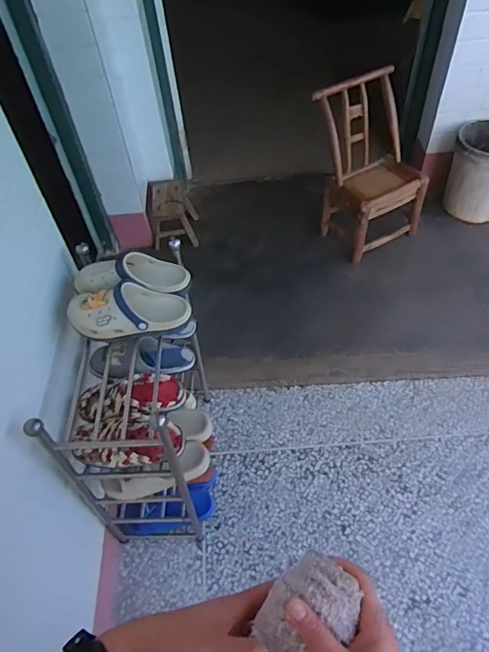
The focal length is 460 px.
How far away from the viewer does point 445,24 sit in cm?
207.0

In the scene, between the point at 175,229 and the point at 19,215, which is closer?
the point at 19,215

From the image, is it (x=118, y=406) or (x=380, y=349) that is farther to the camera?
(x=380, y=349)

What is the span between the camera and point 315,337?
1.97 meters

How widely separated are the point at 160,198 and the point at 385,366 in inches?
52.82

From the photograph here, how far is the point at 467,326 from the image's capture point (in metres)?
2.02

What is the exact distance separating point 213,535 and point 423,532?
64.9 centimetres

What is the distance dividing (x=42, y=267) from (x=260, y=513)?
0.99m

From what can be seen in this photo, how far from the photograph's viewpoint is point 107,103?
1.77 m

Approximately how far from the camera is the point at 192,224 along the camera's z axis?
2432mm

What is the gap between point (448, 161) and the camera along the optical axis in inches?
93.33

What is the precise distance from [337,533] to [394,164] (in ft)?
5.42

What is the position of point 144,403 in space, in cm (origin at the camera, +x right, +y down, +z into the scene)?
(-22.9, 17.7, 106.1)

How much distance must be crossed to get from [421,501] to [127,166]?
1.75 m

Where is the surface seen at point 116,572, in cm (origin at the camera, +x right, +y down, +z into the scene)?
(-38.8, 74.4, 140.0)

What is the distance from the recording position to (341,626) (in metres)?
0.36

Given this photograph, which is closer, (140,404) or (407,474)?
(140,404)

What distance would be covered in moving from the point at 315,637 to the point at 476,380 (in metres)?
1.63

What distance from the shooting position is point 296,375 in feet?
5.97

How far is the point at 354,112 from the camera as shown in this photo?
6.653 feet

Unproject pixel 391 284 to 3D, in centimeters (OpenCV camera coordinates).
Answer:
(69.1, -19.5, 218.8)

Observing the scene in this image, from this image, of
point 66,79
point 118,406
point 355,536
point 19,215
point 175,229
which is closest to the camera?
point 19,215

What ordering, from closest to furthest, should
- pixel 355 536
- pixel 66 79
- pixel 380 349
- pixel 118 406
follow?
pixel 118 406, pixel 355 536, pixel 66 79, pixel 380 349
